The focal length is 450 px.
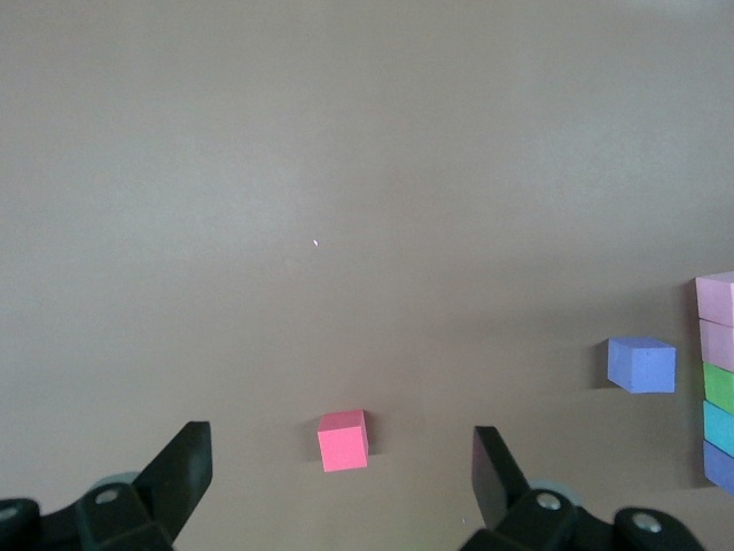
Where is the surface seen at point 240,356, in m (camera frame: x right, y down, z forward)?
(-0.192, 0.112, 0.653)

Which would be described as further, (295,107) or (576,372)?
(576,372)

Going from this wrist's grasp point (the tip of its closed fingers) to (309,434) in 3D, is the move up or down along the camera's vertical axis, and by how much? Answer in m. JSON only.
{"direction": "down", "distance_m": 0.169}

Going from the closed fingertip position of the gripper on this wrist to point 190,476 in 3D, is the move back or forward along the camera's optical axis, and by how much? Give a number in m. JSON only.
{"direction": "back", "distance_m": 0.030}

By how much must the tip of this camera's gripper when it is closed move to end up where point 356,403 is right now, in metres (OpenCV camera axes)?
(-0.011, 0.120, 0.496)

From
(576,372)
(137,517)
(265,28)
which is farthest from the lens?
(576,372)

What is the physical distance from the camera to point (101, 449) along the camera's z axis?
0.671 m

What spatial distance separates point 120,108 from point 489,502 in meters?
0.684

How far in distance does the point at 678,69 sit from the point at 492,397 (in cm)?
52.2

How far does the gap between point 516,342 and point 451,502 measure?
26.7 cm

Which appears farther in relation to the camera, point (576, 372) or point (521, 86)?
point (576, 372)

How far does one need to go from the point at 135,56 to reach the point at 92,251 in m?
0.278

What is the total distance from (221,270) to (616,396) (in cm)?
60.9

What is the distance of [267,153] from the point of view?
2.022ft

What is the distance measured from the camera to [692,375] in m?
0.653

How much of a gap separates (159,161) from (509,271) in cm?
51.8

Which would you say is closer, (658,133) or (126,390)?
(658,133)

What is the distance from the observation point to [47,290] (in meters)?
0.642

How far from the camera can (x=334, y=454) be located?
0.608m

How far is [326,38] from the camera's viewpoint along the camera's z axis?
1.959 feet

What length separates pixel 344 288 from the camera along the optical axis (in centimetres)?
64.0

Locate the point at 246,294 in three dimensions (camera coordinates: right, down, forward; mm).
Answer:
(-180, 20, 641)

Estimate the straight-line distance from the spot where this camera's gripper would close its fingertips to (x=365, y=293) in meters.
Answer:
0.478

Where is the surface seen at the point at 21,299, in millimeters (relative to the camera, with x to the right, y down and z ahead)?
(-510, 27, 644)

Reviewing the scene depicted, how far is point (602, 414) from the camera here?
2.165 ft

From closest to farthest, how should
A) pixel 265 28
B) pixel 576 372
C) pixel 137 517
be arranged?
pixel 137 517 < pixel 265 28 < pixel 576 372

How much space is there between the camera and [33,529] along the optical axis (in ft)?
0.322
